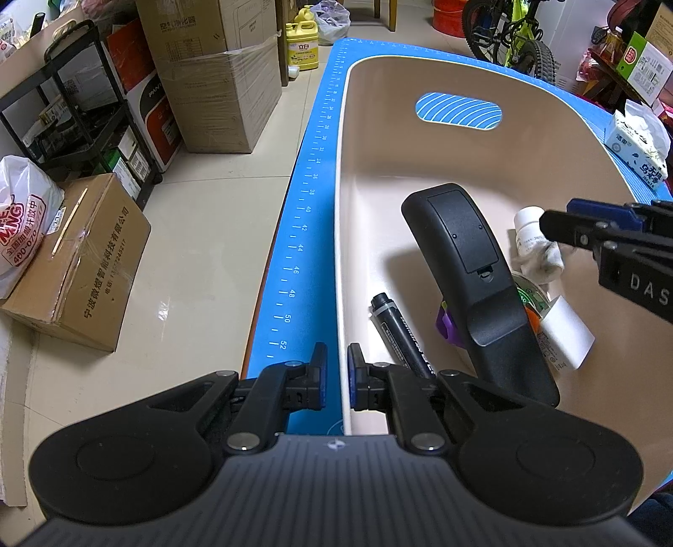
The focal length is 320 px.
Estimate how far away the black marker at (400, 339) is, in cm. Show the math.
Actual size ≈ 2.1 cm
Edge pixels: (386, 347), (412, 333)
Size in the image = sqrt((412 - 386)^2 + (347 - 333)^2) = 30 px
Distance = focal length * actual size / size in the image = 320 * 2.1 / 30 = 22.4 cm
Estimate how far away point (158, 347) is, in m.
0.660
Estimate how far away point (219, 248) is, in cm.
78.6
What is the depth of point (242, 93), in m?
0.753
